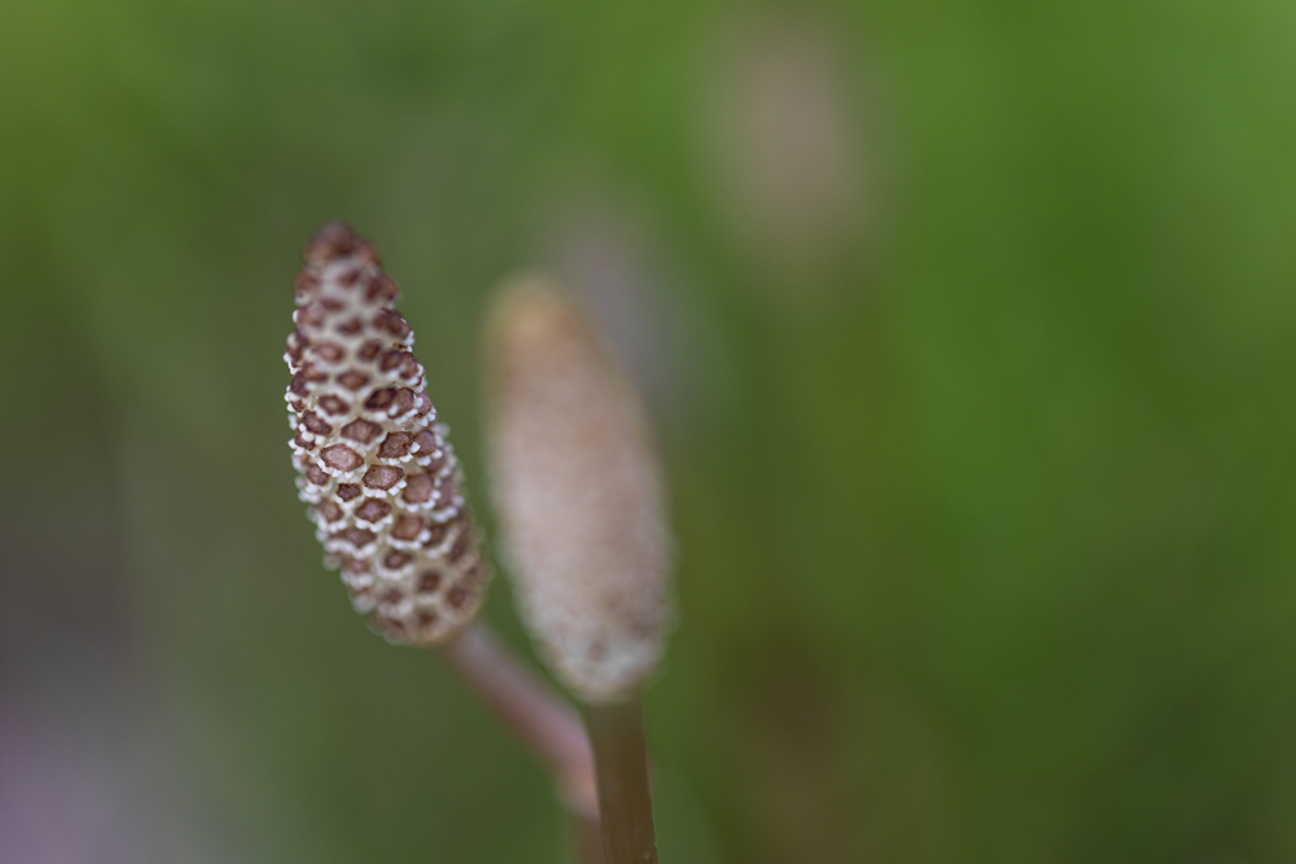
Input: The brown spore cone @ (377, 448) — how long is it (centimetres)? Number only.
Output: 2.5
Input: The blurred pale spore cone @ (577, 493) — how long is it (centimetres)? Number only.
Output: 2.7
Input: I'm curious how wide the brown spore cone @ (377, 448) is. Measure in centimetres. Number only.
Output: 0.9
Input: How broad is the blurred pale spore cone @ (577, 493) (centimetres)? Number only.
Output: 1.0
